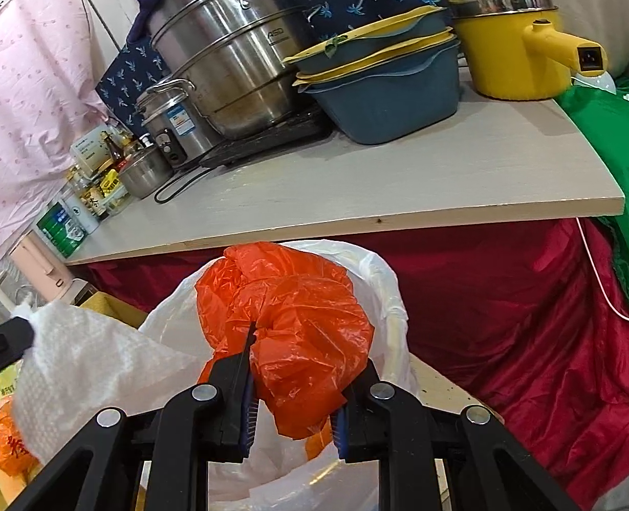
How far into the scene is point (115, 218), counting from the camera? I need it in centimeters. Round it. 87
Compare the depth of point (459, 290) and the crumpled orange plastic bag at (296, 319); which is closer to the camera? crumpled orange plastic bag at (296, 319)
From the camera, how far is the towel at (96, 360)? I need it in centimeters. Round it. 13
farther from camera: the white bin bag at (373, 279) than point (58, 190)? Nope
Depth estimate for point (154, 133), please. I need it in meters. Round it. 0.73
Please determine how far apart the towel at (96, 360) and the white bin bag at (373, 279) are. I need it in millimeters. 187
